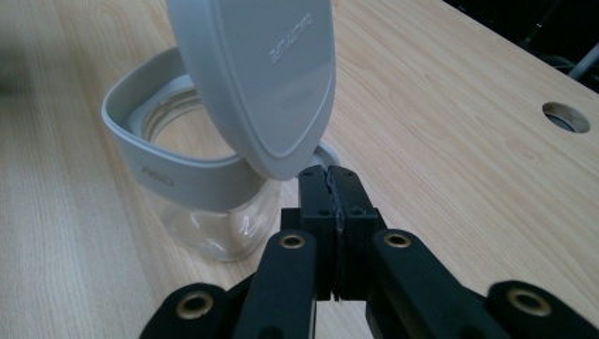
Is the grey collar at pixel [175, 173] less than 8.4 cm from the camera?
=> no
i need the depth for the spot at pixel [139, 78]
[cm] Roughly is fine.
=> The depth is 15 cm.
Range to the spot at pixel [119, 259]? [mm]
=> Close to 195 mm.
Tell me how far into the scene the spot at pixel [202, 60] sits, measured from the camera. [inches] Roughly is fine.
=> Approximately 4 in.
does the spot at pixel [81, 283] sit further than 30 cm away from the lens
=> no
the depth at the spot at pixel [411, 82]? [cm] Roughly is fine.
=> 35 cm or so.
